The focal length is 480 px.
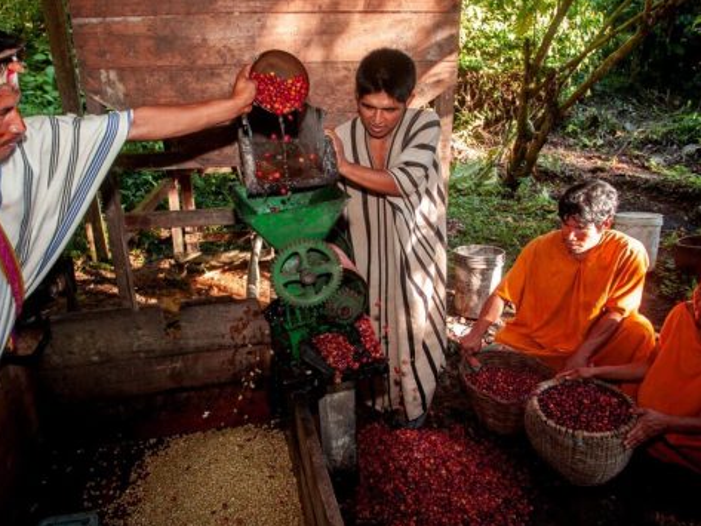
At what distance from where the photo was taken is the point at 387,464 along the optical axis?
2.70 meters

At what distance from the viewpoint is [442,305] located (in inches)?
112

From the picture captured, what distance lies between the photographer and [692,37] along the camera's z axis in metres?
11.3

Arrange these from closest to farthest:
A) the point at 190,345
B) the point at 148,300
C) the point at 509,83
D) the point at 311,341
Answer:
the point at 311,341, the point at 190,345, the point at 148,300, the point at 509,83

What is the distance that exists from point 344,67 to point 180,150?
111 cm

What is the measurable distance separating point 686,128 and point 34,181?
1154cm

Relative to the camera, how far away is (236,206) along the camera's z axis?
2.07 meters

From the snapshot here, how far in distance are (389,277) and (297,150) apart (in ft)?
2.80

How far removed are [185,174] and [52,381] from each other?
3.37 metres

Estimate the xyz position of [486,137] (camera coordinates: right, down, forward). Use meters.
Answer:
(3.03, -2.87, 11.43)

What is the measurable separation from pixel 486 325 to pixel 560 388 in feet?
1.78

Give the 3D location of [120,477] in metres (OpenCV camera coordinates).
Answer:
(-1.23, 1.15, 2.46)

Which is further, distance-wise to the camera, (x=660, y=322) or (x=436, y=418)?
(x=660, y=322)

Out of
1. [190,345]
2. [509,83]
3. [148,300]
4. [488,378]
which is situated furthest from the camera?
[509,83]

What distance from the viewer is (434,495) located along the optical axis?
2.57 m

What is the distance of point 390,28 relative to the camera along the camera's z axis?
9.47ft

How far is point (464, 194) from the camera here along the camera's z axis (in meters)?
8.03

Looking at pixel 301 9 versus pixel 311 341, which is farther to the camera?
pixel 301 9

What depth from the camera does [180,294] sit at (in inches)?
200

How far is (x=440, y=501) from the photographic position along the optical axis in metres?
2.55

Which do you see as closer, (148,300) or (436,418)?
(436,418)

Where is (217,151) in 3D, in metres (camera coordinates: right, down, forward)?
(-0.83, -0.69, 2.91)

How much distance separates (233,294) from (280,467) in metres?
2.83
